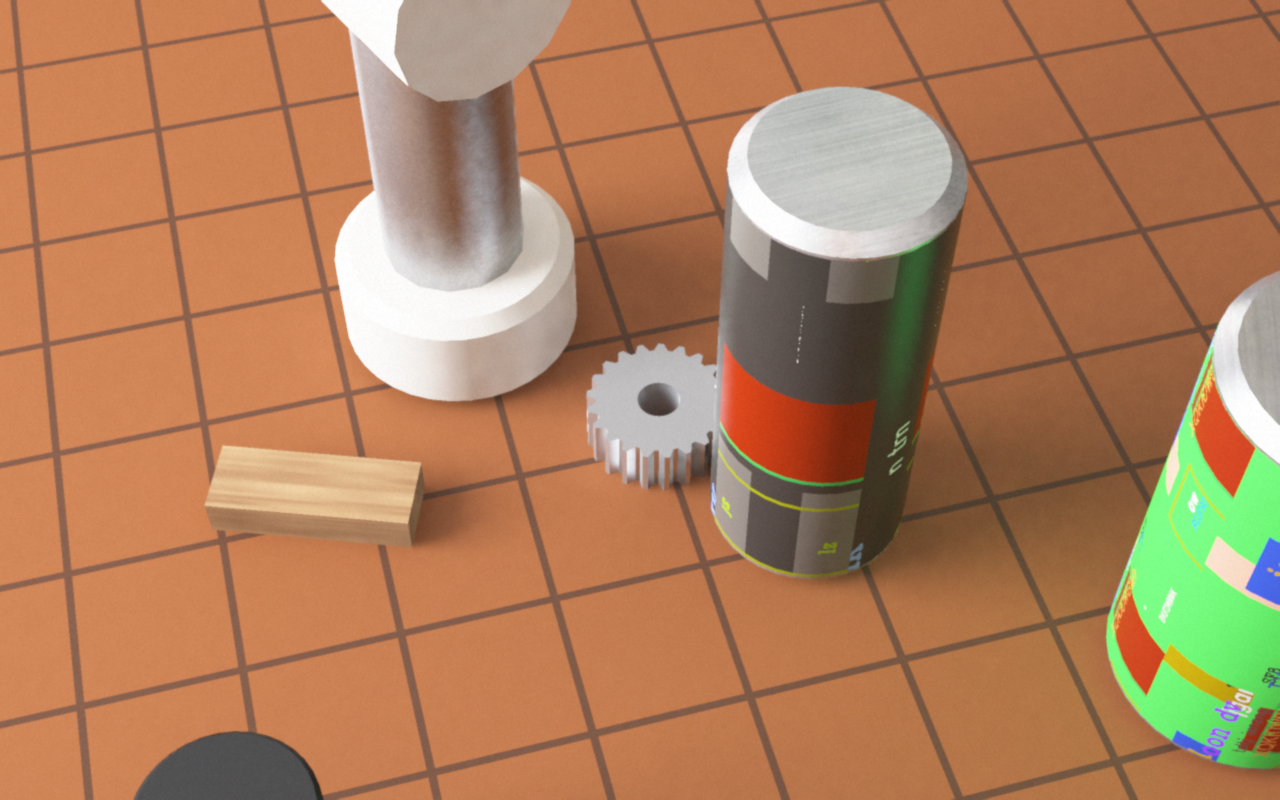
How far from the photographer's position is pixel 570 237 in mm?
532

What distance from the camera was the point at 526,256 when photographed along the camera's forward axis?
0.523 metres

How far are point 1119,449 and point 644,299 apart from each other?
0.477ft

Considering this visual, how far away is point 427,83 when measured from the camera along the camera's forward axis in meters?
0.437

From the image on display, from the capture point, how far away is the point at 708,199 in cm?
58.6

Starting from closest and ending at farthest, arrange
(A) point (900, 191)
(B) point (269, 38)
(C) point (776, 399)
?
(A) point (900, 191), (C) point (776, 399), (B) point (269, 38)

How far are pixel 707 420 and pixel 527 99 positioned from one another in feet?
0.513

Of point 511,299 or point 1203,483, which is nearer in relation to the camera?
point 1203,483

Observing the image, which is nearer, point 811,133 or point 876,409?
point 811,133

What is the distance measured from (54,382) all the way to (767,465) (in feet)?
0.715

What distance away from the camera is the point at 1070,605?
0.494m

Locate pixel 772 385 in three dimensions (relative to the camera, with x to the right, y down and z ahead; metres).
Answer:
(0.031, -0.003, 0.436)

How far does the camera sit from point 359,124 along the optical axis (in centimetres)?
60.6

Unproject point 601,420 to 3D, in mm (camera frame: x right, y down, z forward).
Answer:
(-11, 6, 512)

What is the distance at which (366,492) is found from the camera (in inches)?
19.76

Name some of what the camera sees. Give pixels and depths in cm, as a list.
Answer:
- gear (653, 416): 51.3 cm

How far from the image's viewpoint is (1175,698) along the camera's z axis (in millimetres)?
451

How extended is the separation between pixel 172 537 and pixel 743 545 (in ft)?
0.510
